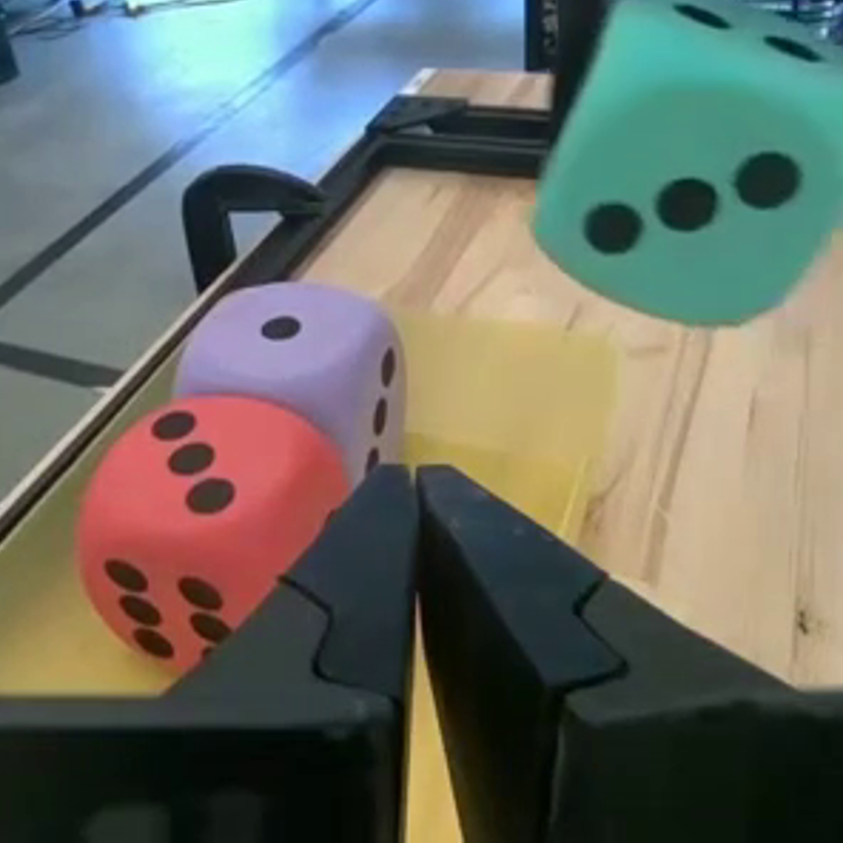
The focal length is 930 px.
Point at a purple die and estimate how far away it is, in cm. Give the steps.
Location: (294, 343)
Edges: (208, 314), (402, 411)
Span in pixels = sqrt((402 - 208)^2 + (411 - 314)^2) = 217 px
Actual span: about 9.3 cm
Distance from the camera = focal length * actual span / span in pixels = 930 * 9.3 / 217 = 39.9 cm
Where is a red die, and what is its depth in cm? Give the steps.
Location: (220, 485)
Edges: (105, 620), (281, 411)
Span in pixels = sqrt((281 - 105)^2 + (620 - 411)^2) = 273 px
Actual span: about 9.8 cm
Distance from the camera = focal length * actual span / span in pixels = 930 * 9.8 / 273 = 33.4 cm
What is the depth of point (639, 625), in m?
0.067
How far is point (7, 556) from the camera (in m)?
0.393
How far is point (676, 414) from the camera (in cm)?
43.5
